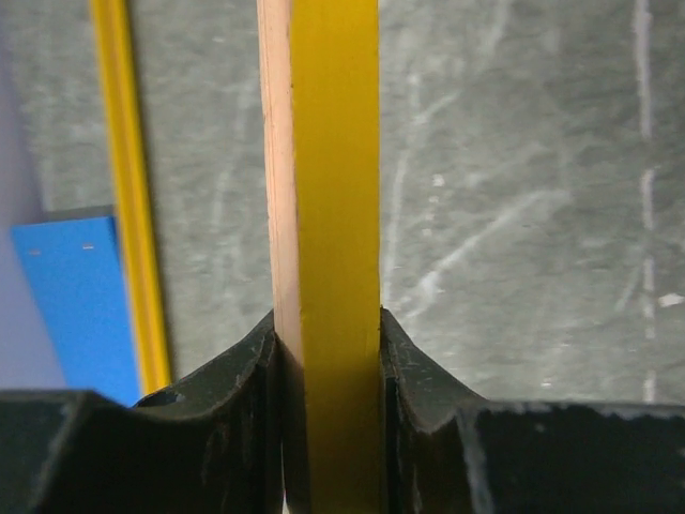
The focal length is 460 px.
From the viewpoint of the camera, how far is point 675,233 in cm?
20.8

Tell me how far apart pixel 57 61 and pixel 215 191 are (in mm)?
204

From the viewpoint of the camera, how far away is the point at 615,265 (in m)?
0.223

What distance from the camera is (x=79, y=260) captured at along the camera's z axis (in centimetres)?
42.0

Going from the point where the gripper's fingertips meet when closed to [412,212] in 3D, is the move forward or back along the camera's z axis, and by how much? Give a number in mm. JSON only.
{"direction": "forward", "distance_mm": 121}

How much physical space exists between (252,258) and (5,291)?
291 mm

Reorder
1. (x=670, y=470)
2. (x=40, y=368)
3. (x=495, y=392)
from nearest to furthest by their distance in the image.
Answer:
1. (x=670, y=470)
2. (x=495, y=392)
3. (x=40, y=368)

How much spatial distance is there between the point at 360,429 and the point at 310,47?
0.074m

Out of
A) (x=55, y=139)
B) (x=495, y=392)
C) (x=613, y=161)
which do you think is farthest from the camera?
(x=55, y=139)

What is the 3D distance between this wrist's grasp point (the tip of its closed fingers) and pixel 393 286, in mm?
142

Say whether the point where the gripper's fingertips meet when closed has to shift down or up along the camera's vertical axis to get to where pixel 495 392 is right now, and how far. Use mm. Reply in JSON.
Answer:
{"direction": "down", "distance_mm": 61}

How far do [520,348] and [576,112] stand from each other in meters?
0.127

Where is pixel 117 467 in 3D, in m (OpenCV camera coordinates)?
(-0.020, 0.019, 0.041)

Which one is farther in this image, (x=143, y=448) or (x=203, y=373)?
(x=203, y=373)

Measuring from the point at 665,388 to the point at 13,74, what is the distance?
1.959 ft

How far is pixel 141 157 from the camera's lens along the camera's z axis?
0.372 m

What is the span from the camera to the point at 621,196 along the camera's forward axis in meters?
0.216

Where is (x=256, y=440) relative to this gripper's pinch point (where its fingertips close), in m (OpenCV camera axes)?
(-0.014, 0.013, -0.069)

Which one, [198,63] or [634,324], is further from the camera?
[198,63]

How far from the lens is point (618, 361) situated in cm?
23.1

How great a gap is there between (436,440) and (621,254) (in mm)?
220

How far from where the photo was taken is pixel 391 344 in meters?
0.106

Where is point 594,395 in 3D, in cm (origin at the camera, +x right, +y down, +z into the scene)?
(13.5, 7.4, 24.0)

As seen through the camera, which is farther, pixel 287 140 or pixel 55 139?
pixel 55 139

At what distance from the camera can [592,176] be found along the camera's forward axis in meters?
0.220

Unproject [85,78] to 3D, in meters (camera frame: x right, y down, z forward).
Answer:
(-0.215, -0.149, 0.392)

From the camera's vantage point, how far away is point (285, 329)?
0.323 feet
